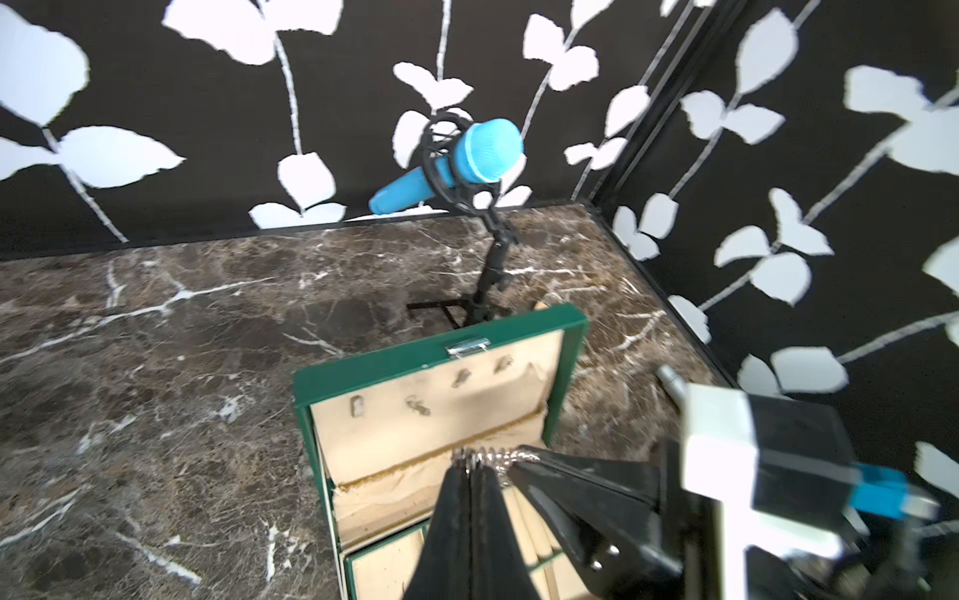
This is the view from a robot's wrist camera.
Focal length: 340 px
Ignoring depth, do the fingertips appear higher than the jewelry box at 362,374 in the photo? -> No.
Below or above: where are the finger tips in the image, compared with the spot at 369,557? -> Above.
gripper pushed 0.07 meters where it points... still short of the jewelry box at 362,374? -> Yes.
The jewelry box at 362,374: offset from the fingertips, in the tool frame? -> Left 0.070 meters, then down 0.054 meters, then forward 0.108 meters.
